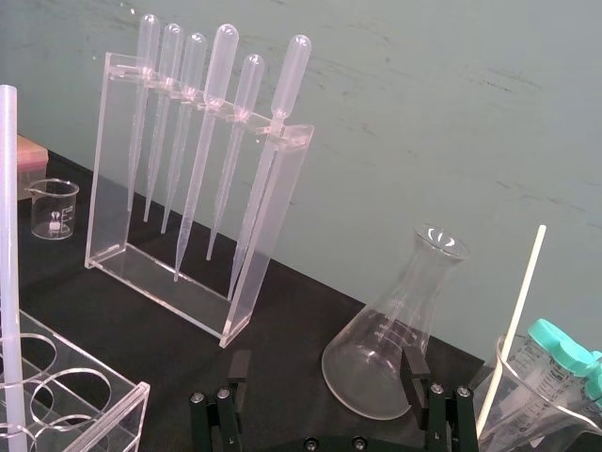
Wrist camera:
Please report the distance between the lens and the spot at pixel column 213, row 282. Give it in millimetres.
381mm

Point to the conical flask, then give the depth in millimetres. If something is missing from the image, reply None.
column 371, row 365, 283mm

